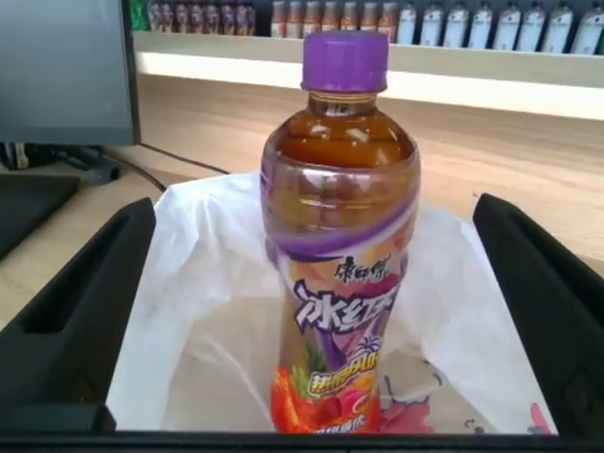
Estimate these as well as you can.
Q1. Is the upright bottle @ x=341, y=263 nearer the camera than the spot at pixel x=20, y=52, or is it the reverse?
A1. upright bottle @ x=341, y=263

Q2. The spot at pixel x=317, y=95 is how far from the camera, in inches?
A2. 6.1

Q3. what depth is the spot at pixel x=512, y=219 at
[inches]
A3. 4.3

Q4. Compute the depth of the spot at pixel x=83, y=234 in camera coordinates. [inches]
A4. 17.0

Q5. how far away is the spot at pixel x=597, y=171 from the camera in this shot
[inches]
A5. 14.5

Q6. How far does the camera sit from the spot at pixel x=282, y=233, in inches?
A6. 6.5

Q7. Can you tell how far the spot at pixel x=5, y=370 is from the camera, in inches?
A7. 2.6

